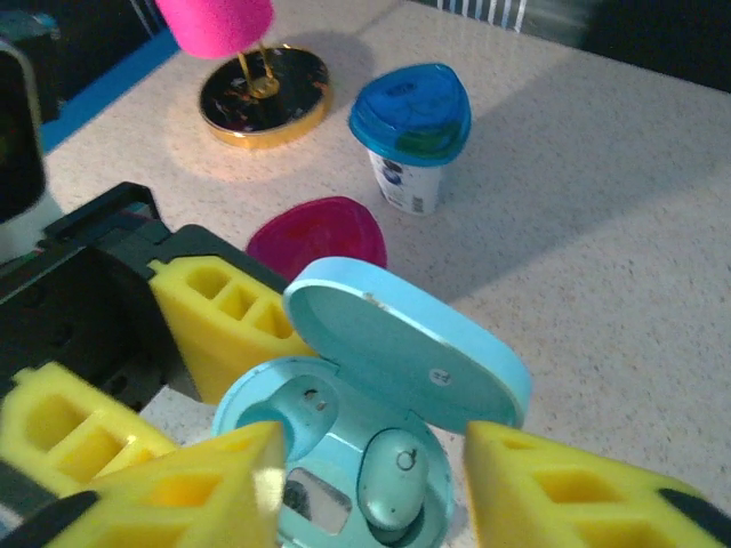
[request] Give me the direct distance from the pink case at (x=318, y=233) to the pale earbud at (x=394, y=484).
[reply] 21.7 centimeters.
[request] what is distance of pixel (x=339, y=193) to the camera
[reply] 45.1 centimeters.
[request] Order the pale earbud at (x=394, y=484) and the blue-lidded cup at (x=411, y=133) by distance to the camera: which is closest?
[reply] The pale earbud.
[request] For this image, is the camera closer to the pink case at (x=318, y=233) or not, when compared with pixel (x=426, y=109)?
[reply] Yes.
[request] Quick sanity check: pixel (x=676, y=351) more than 70 centimeters out from the camera?
[reply] No.
